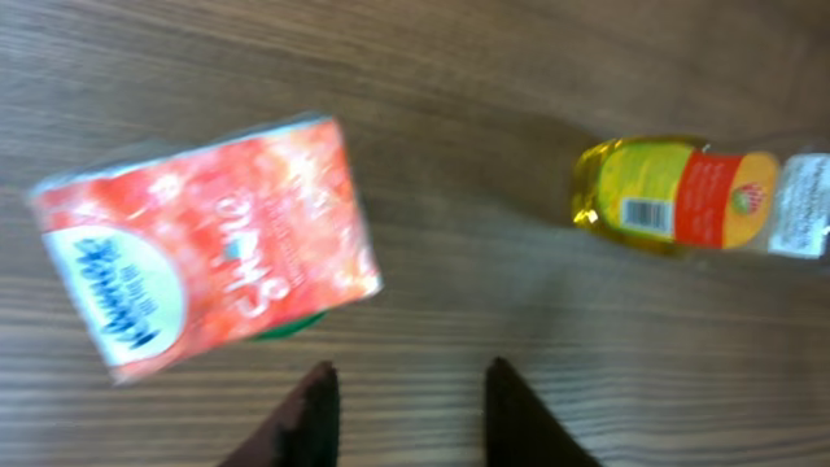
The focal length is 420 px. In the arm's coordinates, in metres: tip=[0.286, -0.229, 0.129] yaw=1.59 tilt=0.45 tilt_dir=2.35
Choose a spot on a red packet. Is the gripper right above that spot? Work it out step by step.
Red packet: pixel (205, 239)
Where the gripper would land: (327, 257)
Error right in the picture ≈ -0.044 m
Error up in the picture ≈ 0.030 m
Picture right, in the arm's axes = (cos(yaw), sin(yaw)) = (cos(1.59), sin(1.59)) = (-0.019, 1.000)
Picture up, in the arm's axes = (-sin(yaw), cos(yaw)) = (-1.000, -0.019)
Move = error right · picture right + error up · picture up = -0.044 · (-0.019, 1.000) + 0.030 · (-1.000, -0.019) = (-0.029, -0.045) m
Goal = tip + move = (0.286, -0.229) + (-0.029, -0.045) = (0.257, -0.274) m
Length of the move = √((-0.029)² + (-0.045)²) = 0.054 m
Lined up (within 0.02 m)? 0.054 ≥ 0.02, so no
